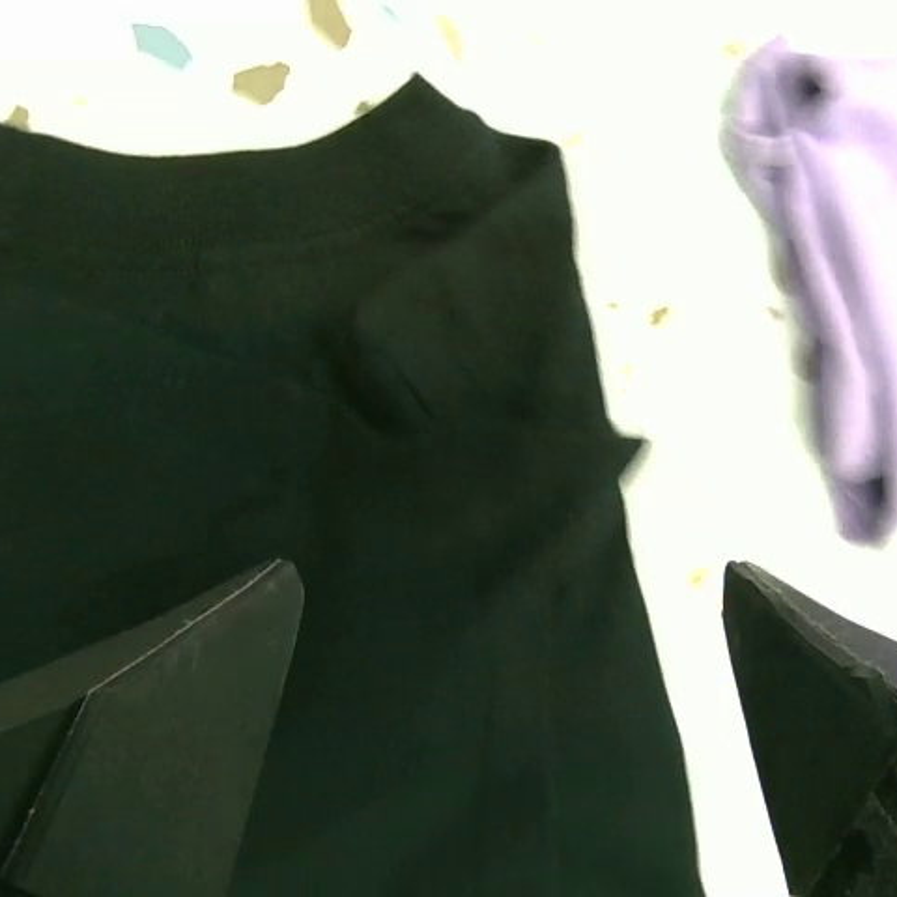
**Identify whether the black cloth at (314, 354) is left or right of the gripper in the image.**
left

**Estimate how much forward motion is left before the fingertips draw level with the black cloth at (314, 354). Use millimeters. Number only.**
83

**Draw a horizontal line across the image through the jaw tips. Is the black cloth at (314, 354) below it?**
no

